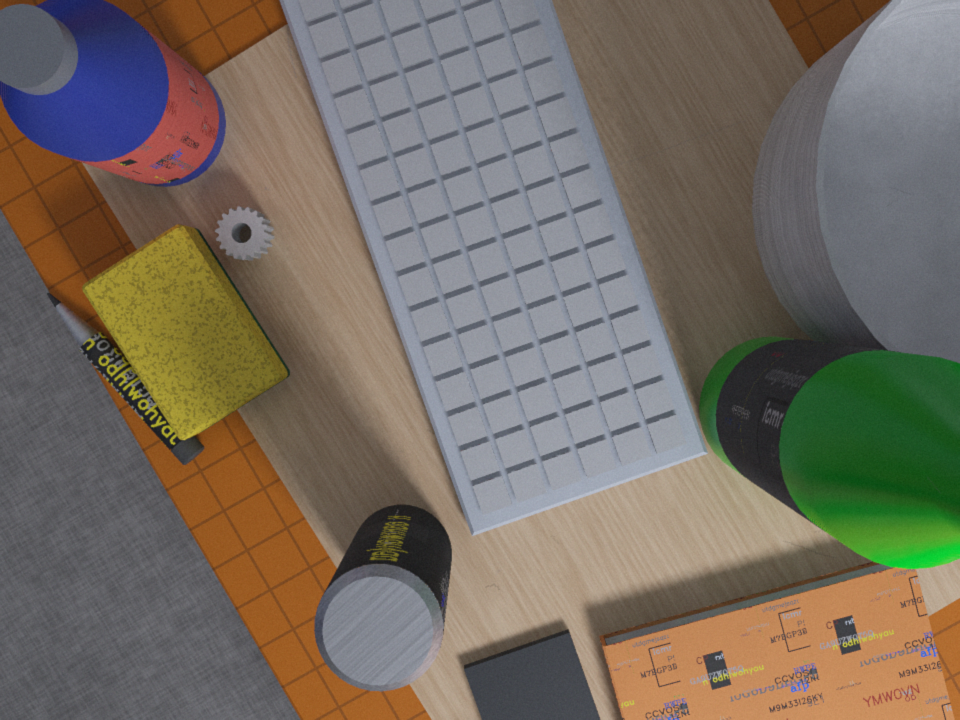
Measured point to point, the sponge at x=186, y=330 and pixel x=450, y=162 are 15.6 cm apart.
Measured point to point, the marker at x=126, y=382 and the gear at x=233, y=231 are 9.6 cm apart.
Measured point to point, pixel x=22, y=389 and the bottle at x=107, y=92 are 105.5 cm apart.
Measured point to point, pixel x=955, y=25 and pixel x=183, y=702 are 122.5 cm apart.
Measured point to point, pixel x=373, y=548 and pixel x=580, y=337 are 15.7 cm apart.
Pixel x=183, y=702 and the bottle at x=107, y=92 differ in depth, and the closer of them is the bottle at x=107, y=92.
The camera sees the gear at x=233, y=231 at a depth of 53.8 cm.
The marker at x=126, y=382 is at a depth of 54.3 cm.
